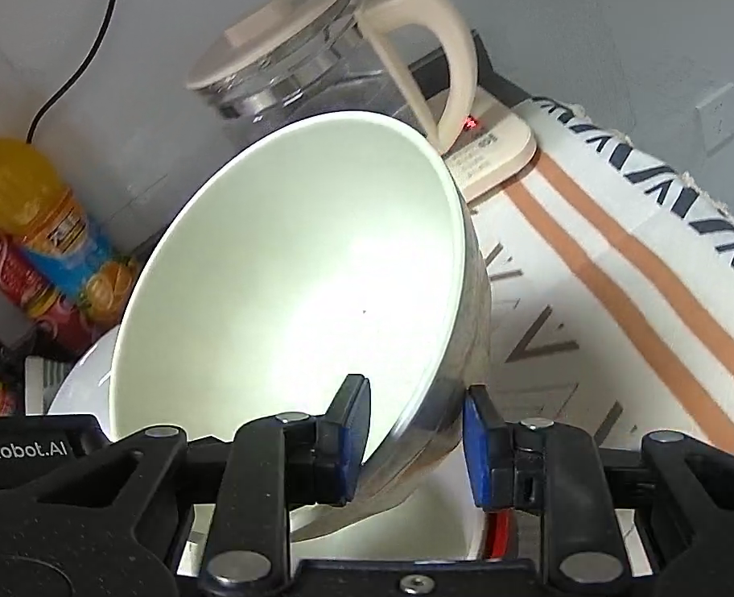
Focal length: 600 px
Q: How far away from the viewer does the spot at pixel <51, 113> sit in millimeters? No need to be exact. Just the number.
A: 508
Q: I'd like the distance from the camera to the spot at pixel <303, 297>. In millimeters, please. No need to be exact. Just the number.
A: 217
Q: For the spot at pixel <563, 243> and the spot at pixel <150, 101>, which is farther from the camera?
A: spot at pixel <150, 101>
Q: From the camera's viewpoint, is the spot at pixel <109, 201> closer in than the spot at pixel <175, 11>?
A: No.
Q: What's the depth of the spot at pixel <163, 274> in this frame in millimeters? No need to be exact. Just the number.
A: 210
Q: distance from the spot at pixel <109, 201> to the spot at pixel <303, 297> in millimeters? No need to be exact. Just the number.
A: 452
